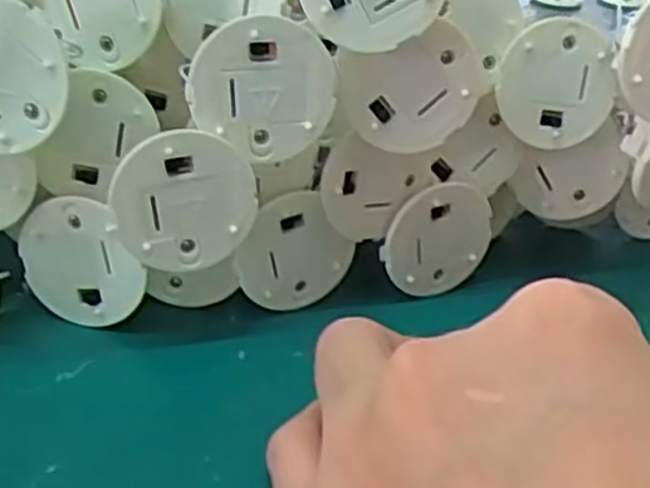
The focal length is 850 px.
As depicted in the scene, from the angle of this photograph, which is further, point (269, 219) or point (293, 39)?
point (269, 219)

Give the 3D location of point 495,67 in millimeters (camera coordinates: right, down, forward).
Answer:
(52, -54, 259)

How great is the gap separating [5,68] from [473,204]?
0.143 meters

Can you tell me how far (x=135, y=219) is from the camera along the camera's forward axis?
0.739ft

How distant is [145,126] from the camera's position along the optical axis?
0.238 meters

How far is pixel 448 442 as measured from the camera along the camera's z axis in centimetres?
15.5

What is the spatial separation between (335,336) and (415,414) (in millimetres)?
49

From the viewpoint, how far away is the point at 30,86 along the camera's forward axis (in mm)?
214

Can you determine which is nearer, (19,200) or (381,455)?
(381,455)

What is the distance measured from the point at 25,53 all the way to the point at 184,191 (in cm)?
5.2

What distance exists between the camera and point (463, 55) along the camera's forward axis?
0.773 ft

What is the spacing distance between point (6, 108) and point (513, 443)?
15.0 cm

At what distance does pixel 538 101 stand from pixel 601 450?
0.142 m

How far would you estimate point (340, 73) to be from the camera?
228mm

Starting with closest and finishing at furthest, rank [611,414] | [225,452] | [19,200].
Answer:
1. [611,414]
2. [225,452]
3. [19,200]

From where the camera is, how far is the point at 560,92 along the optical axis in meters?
0.261

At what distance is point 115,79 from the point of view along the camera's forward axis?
23.4 cm

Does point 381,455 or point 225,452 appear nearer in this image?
point 381,455

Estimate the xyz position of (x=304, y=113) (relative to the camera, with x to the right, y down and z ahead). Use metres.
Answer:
(-0.005, -0.035, 0.230)

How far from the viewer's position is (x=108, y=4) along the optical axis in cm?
23.0

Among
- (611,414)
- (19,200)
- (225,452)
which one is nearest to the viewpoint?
(611,414)

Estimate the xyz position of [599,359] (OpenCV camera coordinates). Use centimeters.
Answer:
(4.9, 2.1, 15.2)
